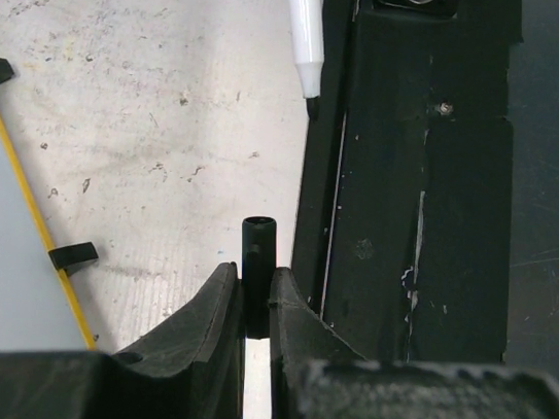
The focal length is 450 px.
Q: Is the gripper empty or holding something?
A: Holding something
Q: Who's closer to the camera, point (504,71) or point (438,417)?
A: Point (438,417).
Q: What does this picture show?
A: A dark gripper holds a small black cylinder above a scuffed pale surface, with a white marker-like object, a black strip and a yellow-edged panel nearby.
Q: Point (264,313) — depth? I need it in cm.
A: 9.9 centimeters.
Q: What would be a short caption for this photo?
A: Gripper over a worn work surface
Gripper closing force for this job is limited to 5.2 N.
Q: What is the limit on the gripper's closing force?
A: The closing force is limited to 5.2 N.
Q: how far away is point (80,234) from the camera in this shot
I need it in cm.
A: 31.4 centimeters.
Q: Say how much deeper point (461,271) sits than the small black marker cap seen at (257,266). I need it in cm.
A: 18.7 centimeters.
